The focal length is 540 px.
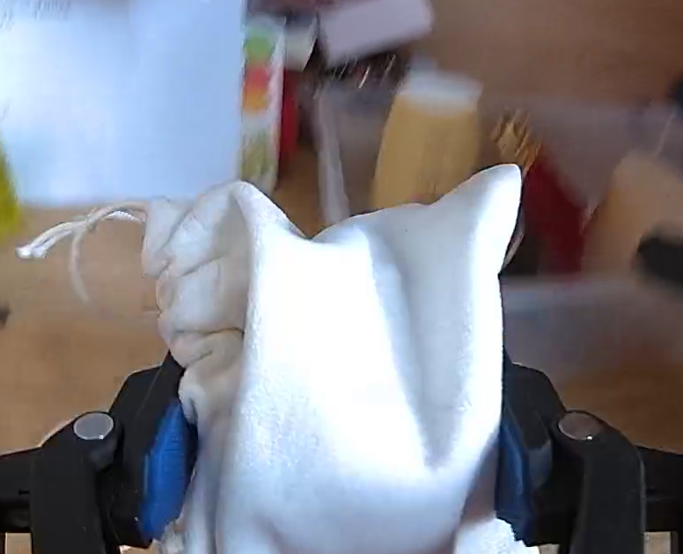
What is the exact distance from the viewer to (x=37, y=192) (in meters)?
0.299

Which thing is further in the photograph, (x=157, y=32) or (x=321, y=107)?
(x=321, y=107)

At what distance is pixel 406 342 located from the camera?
0.102 meters

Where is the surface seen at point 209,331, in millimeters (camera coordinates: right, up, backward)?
(-28, -12, -115)

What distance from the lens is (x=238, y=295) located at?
0.112 meters

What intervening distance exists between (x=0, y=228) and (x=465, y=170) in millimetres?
265

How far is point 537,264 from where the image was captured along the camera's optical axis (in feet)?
0.919

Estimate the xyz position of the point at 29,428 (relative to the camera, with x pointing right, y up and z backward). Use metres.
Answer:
(-0.133, -0.071, -0.201)

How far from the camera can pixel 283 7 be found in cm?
27.0

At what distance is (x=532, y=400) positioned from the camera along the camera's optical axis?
95 millimetres

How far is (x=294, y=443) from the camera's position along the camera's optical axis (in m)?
0.094

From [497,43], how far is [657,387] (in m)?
0.304

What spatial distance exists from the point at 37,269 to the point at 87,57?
11.9 centimetres

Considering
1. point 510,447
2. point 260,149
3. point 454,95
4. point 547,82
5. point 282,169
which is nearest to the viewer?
point 510,447

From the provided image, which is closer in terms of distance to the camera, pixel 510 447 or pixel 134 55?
pixel 510 447

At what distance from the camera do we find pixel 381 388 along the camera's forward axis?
0.099 m

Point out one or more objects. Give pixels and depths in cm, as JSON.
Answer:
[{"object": "soft white drawstring pouch", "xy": [366, 391], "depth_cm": 9.8}]

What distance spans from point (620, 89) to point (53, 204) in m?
0.503
